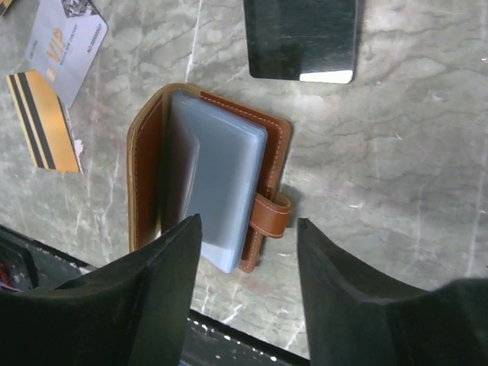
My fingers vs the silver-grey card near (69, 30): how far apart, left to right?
Left 127 mm
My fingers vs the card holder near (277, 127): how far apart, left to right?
Right 14 mm
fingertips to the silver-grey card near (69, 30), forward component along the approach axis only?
143 mm
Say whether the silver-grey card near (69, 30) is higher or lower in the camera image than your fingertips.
Higher
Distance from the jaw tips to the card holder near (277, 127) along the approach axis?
50 mm
